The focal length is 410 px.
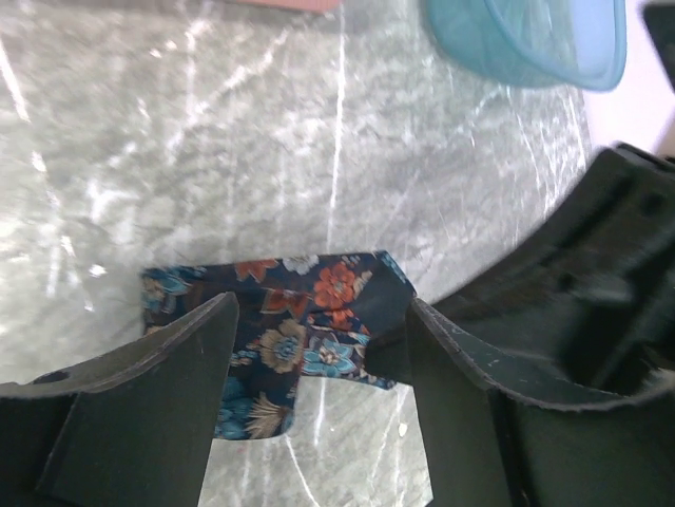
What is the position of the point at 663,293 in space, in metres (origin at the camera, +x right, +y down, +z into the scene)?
(0.097, 0.011, 0.121)

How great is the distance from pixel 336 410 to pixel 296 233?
0.126 meters

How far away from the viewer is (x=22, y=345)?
0.187m

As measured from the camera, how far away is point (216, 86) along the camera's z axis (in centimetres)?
24.4

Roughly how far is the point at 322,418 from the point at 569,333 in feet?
0.596

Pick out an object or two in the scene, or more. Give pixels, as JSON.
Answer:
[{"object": "tie", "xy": [317, 290]}]

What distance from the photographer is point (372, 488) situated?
0.304 metres

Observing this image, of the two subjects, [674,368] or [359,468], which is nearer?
[674,368]

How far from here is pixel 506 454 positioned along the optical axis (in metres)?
0.063

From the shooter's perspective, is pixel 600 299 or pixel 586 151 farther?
pixel 586 151

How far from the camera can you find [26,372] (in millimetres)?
187

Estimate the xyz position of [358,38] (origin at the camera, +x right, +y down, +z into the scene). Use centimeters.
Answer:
(1.7, -16.4, 31.0)

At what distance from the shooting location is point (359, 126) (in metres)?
0.307

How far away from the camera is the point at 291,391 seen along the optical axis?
181 mm

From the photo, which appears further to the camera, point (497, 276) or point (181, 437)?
point (497, 276)

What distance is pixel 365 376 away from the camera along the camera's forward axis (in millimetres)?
281

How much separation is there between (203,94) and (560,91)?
44.5cm

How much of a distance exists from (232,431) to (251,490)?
0.365ft
